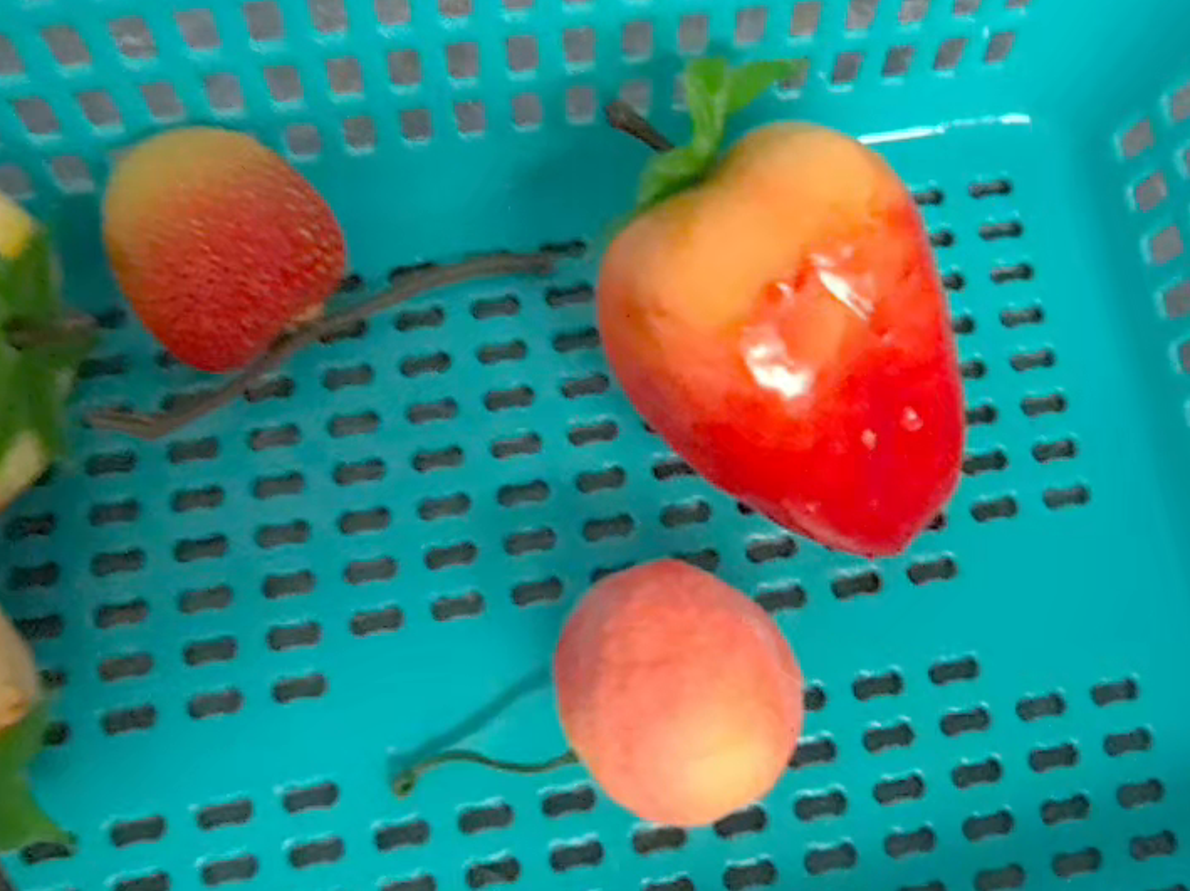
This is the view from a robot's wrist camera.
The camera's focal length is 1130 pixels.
Suppose a toss meant for the small bumpy red fruit seen at (215, 227) hit the large glossy red strawberry seen at (774, 304) instead. Did it go wide to the left or right of the target, as seen by the camera?
(A) right
(B) left
=> A
Which edge of the photo, right or left, is the small bumpy red fruit seen at (215, 227) nearer to?
(A) left
(B) right
=> A
